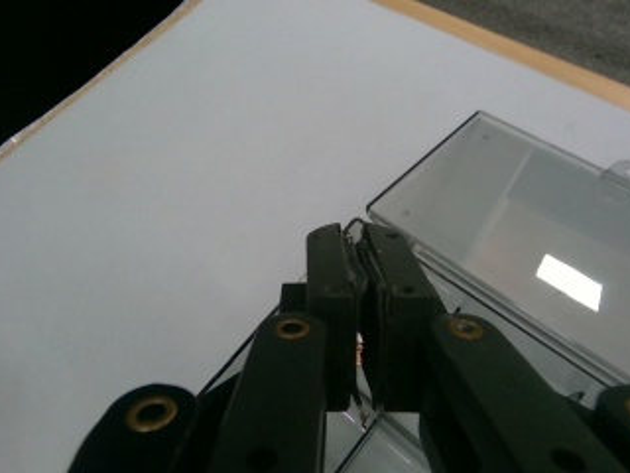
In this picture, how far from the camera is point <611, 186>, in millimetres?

243 mm

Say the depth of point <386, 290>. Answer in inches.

3.1 in

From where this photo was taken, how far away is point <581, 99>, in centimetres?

27.4 cm

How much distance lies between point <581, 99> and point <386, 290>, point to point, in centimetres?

27.0 cm

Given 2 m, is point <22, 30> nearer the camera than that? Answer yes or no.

Yes

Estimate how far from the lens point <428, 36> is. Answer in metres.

0.317 m

